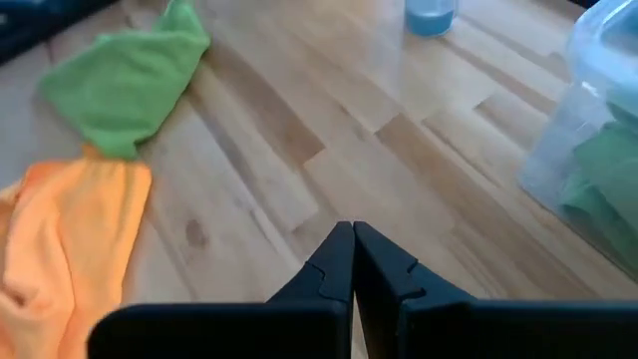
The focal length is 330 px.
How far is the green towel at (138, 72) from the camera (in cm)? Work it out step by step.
Real size ≈ 11.1 cm
Edges: (102, 36), (172, 106)
Size in the image = sqrt((172 - 102)^2 + (106 - 36)^2) = 99 px
Distance = focal length * real size / size in the image = 330 * 11.1 / 99 = 37.0 cm
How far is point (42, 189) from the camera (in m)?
0.337
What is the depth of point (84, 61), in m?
0.382
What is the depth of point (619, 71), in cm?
14.6
